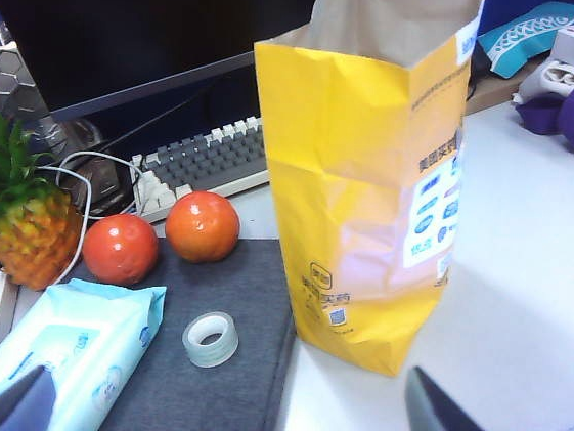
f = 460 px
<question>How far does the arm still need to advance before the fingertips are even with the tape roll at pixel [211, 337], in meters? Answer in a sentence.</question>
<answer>Only counting the approach direction, the tape roll at pixel [211, 337] is forward of the fingertip plane by 0.236 meters.</answer>
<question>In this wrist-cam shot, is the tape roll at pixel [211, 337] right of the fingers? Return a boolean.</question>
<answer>False</answer>
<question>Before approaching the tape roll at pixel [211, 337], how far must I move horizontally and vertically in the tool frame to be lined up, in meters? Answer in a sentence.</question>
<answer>To center the tape roll at pixel [211, 337] on the tool axis, the gripper moves 0.048 meters to the left and 0.243 meters down.</answer>
